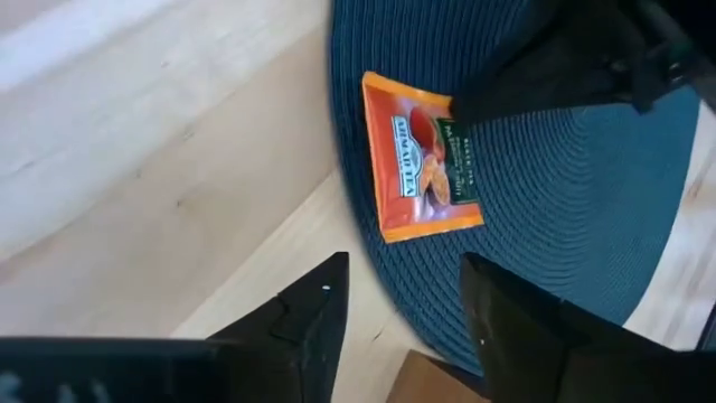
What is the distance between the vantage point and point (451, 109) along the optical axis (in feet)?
0.615

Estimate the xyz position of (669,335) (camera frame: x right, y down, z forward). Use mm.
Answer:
(352, 149, 410)

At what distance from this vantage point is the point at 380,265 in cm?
17.5

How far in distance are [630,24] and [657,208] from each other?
0.290 metres

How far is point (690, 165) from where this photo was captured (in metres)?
0.384

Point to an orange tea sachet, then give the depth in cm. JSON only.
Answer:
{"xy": [414, 157], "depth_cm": 17.3}

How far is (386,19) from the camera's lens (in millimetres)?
163

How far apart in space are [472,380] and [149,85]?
0.613ft

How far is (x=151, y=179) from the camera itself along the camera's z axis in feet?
0.396

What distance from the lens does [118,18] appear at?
0.112 meters

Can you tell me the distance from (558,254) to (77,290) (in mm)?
273

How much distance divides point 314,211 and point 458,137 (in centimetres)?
8.8

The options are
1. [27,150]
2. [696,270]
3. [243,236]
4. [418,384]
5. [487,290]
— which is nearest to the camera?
[487,290]

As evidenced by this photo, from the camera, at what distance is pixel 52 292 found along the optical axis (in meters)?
0.109

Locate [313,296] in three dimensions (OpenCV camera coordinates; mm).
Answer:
(-10, 19, 76)

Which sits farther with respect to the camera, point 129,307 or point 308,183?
point 308,183

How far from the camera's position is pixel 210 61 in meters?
0.127

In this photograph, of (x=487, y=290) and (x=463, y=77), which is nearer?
(x=487, y=290)
